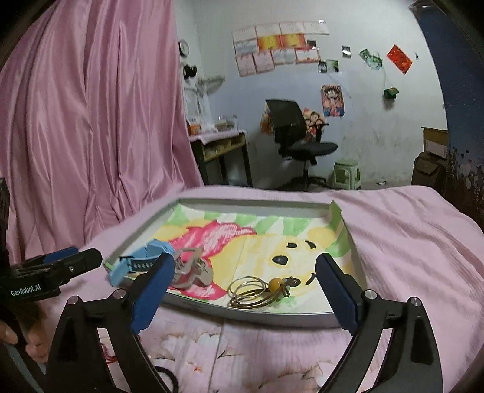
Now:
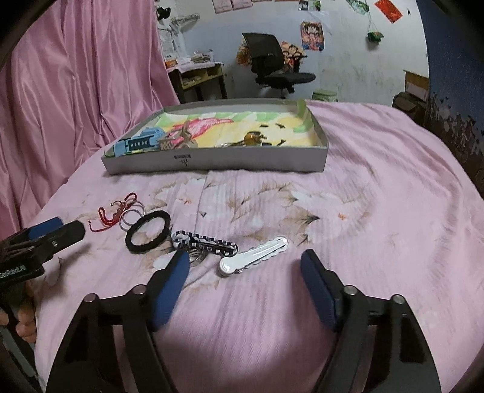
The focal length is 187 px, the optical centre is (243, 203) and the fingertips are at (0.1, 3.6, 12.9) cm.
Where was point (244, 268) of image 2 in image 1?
out of view
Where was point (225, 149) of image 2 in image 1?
[243, 311]
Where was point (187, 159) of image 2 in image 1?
[198, 308]
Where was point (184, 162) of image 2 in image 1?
[194, 309]
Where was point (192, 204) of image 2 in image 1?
[203, 373]
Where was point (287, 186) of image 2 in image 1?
[313, 370]
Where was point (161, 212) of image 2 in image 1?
[168, 371]
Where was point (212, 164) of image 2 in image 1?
[228, 317]
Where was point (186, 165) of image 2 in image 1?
[197, 310]
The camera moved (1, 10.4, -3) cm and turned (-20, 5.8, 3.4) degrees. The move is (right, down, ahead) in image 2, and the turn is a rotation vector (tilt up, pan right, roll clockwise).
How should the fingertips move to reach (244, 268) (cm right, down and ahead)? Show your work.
In image 1: out of view, so can't triangulate
Depth ≈ 12.1 cm
Right of the camera = (x − centre x) × depth ÷ focal length = (244 − 243) × 12.1 ÷ 187 = 0.1 cm
Down from the camera = (y − centre y) × depth ÷ focal length = (268 − 203) × 12.1 ÷ 187 = 4.2 cm
From the fingertips = (right, down, depth) − fingertips = (0.1, 4.2, 12.1) − (0.1, 3.6, 12.9) = (0.0, 0.6, -0.8) cm
Would the fingertips close on that exact spot? yes
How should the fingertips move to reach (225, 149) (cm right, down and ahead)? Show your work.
In image 1: (243, 311)
Lens distortion: too large to triangulate
Depth ≈ 20.4 cm
Right of the camera ≈ -2.1 cm
Down from the camera ≈ -6.2 cm
From the fingertips = (right, down, depth) − fingertips = (-2.1, -6.2, 20.4) − (0.1, 3.6, 12.9) = (-2.2, -9.8, 7.5) cm
Would the fingertips close on that exact spot? no
